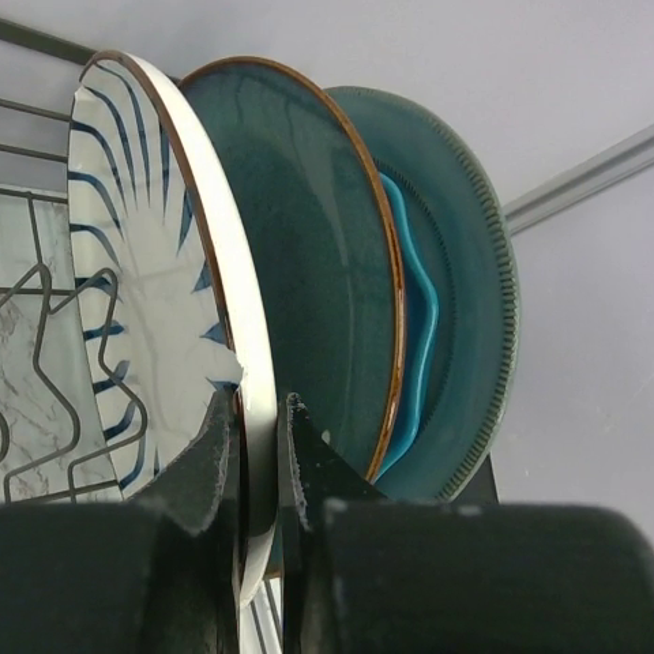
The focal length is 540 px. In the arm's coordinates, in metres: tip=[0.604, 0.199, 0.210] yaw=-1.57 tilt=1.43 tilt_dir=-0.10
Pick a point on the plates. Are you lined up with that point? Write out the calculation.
Plates: at (326, 259)
Going straight down, the gripper lands at: (50, 513)
Offset right in the image ~ 0.019 m
Offset up in the image ~ 0.052 m
Image right, in the arm's axes = (cos(yaw), sin(yaw)) = (cos(-1.57), sin(-1.57)) = (0.001, -1.000)
Image up, in the arm's axes = (-sin(yaw), cos(yaw)) = (1.000, 0.001)
Move = offset right * image right + offset up * image up = 0.019 * (0.001, -1.000) + 0.052 * (1.000, 0.001) = (0.052, -0.019) m
New position = tip + move = (0.604, 0.199) + (0.052, -0.019) = (0.656, 0.180) m
Distance to move = sqrt(0.052**2 + (-0.019)**2) = 0.055 m
Lined up (within 0.02 m)? 0.055 >= 0.02, so no
